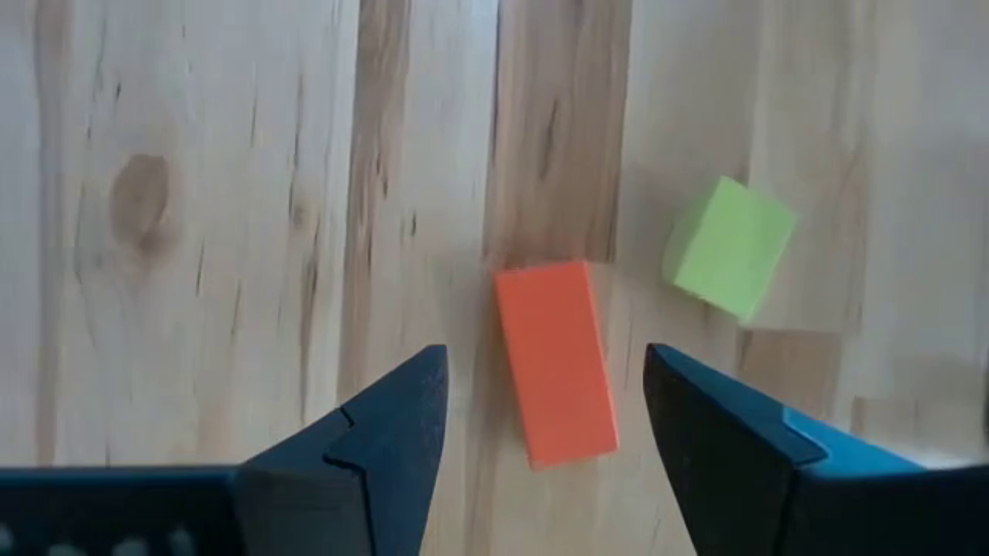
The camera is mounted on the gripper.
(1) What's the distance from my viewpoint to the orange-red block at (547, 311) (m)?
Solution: Roughly 0.150m
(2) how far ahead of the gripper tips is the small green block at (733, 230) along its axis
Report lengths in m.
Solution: Roughly 0.050m
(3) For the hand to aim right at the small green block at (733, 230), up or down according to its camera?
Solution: Up
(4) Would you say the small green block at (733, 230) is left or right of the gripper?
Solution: Right
